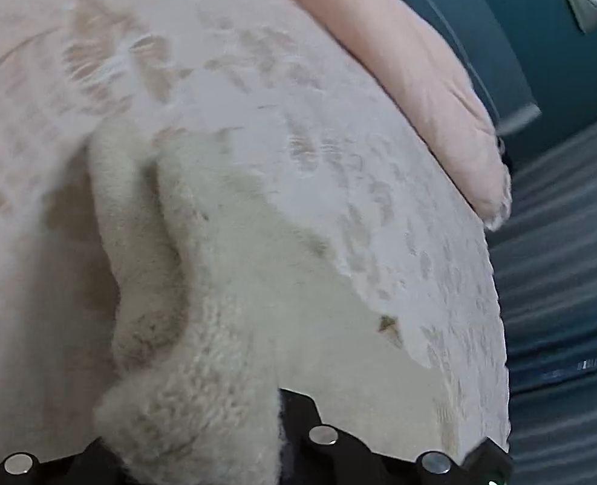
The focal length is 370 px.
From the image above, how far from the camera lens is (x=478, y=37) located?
156.1 cm

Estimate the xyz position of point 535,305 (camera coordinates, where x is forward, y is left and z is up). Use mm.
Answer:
(1619, -1237, -289)

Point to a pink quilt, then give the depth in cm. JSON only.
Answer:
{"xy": [398, 32], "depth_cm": 94.1}

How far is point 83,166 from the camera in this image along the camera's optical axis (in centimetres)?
20.4

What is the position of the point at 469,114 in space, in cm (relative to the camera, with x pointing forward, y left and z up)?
(136.9, -72.7, 52.7)

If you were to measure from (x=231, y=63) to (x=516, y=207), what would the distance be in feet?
7.14

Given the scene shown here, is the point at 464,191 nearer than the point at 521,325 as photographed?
Yes

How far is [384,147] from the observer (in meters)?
0.75

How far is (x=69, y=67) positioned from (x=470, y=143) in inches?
55.60

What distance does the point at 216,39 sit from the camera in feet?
1.32

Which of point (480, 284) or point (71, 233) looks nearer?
point (71, 233)

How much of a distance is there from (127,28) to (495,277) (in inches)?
81.10

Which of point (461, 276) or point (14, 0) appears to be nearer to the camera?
point (14, 0)

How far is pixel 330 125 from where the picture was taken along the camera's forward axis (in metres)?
0.56

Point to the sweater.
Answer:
[192, 311]

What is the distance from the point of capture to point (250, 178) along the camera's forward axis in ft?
1.11

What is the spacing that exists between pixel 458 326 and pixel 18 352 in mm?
804

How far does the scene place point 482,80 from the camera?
1.72 metres

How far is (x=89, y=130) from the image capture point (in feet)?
0.71
